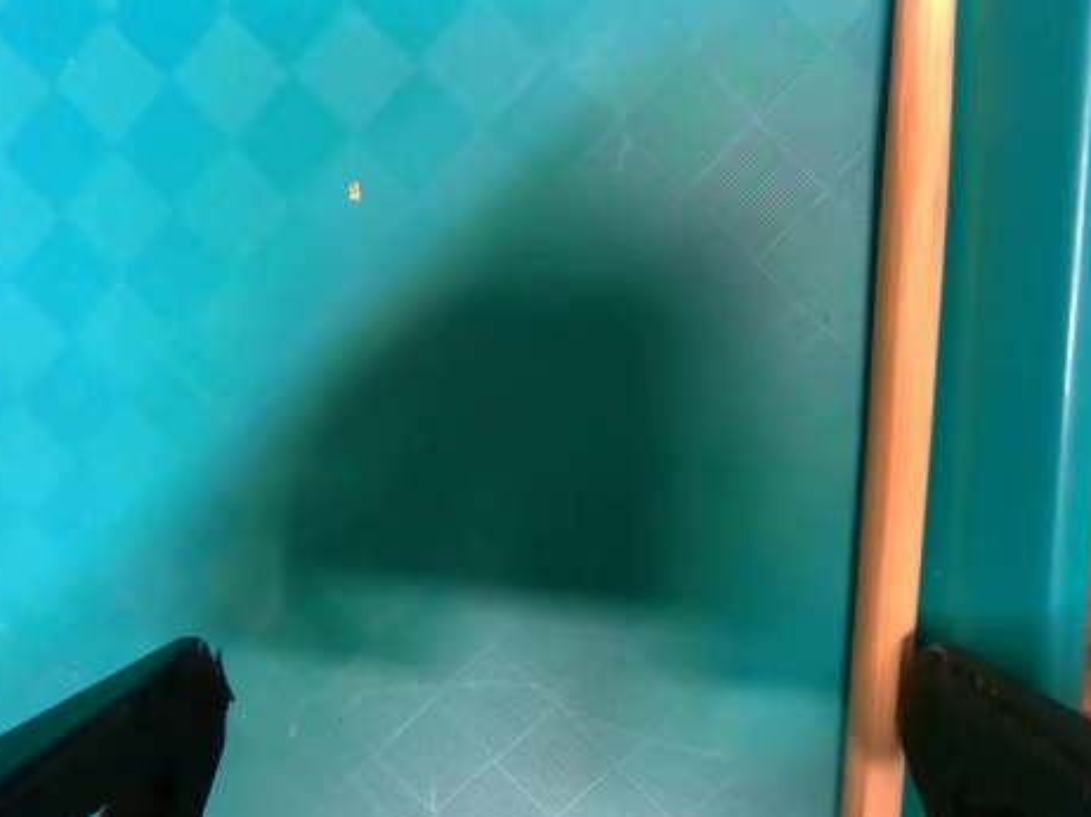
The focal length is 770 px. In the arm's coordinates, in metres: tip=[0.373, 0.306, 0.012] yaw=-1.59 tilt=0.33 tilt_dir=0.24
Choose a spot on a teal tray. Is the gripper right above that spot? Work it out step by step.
Teal tray: at (419, 438)
Where the gripper would land: (570, 636)
Offset right in the picture ~ -0.022 m
Offset up in the picture ~ 0.029 m
Picture right, in the arm's axes = (cos(yaw), sin(yaw)) = (cos(-1.59), sin(-1.59)) = (-0.019, -1.000)
Picture up, in the arm's axes = (-sin(yaw), cos(yaw)) = (1.000, -0.019)
Move = offset right * picture right + offset up * picture up = -0.022 * (-0.019, -1.000) + 0.029 * (1.000, -0.019) = (0.029, 0.021) m
Target = tip + move = (0.373, 0.306) + (0.029, 0.021) = (0.402, 0.327) m
Distance to move = sqrt(0.029**2 + 0.021**2) = 0.036 m
Lined up (within 0.02 m)? 0.036 >= 0.02, so no
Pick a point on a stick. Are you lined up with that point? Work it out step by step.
Stick: at (917, 138)
Where the gripper would land: (570, 636)
Offset right in the picture ~ 0.043 m
Offset up in the picture ~ 0.068 m
Picture right, in the arm's axes = (cos(yaw), sin(yaw)) = (cos(-1.59), sin(-1.59)) = (-0.019, -1.000)
Picture up, in the arm's axes = (-sin(yaw), cos(yaw)) = (1.000, -0.019)
Move = offset right * picture right + offset up * picture up = 0.043 * (-0.019, -1.000) + 0.068 * (1.000, -0.019) = (0.067, -0.044) m
Target = tip + move = (0.373, 0.306) + (0.067, -0.044) = (0.440, 0.262) m
Distance to move = sqrt(0.067**2 + (-0.044)**2) = 0.080 m
Lined up (within 0.02 m)? 0.080 >= 0.02, so no
